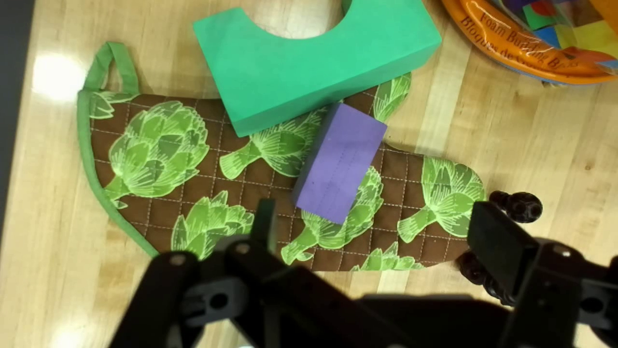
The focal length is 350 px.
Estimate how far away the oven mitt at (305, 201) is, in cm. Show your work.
Physical span ≈ 30.5 cm
Endpoints: (78, 131), (462, 251)
Span in the image = √((462 - 78)² + (251 - 131)²) = 402 px
Distance = focal length × physical span / span in the image = 350 × 30.5 / 402 = 26.6 cm
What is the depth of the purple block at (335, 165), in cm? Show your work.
Physical span ≈ 7.6 cm
Endpoints: (314, 213), (361, 112)
Span in the image = √((361 - 314)² + (213 - 112)²) = 111 px
Distance = focal length × physical span / span in the image = 350 × 7.6 / 111 = 24.0 cm
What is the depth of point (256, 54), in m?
0.23
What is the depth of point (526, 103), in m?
0.32
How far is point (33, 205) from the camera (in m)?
0.27
